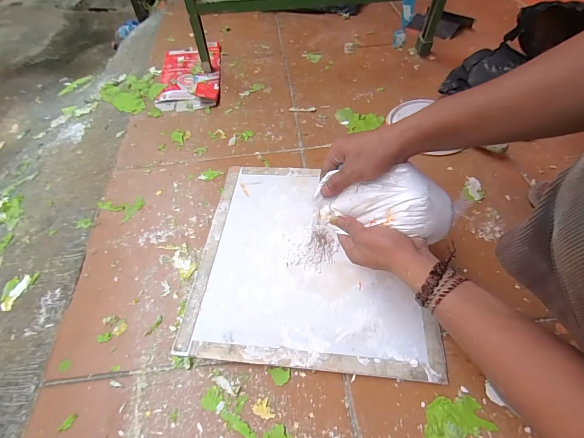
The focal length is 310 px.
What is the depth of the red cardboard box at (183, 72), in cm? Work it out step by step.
Edges: (189, 48), (189, 111)
Actual span ≈ 16.8 cm
Apparent span = 111 - 48 = 63 px
Distance = focal length × actual span / apparent span = 310 × 16.8 / 63 = 82.7 cm
